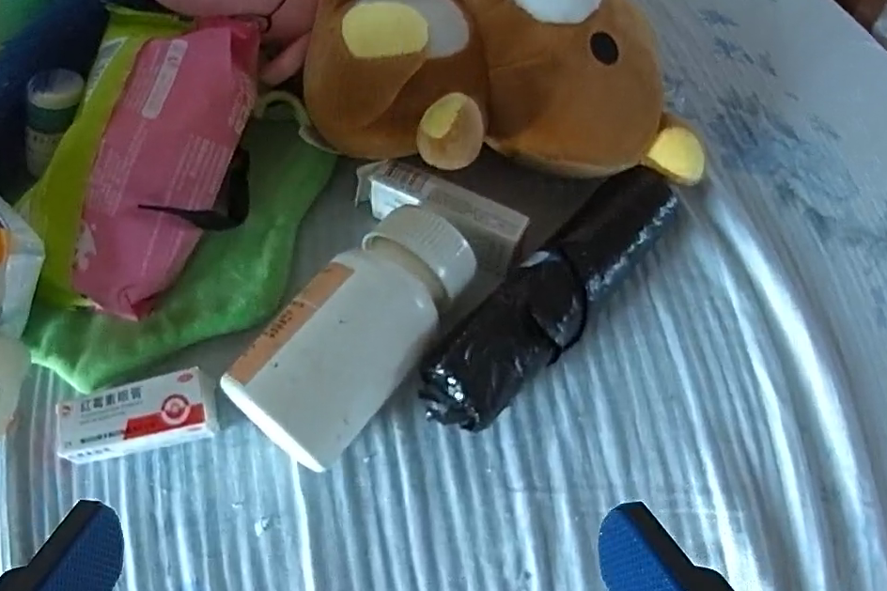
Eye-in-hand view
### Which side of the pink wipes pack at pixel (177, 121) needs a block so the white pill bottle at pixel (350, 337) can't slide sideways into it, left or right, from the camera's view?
right

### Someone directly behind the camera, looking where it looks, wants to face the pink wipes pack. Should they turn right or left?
left

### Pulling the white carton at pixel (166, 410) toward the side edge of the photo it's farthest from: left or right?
right

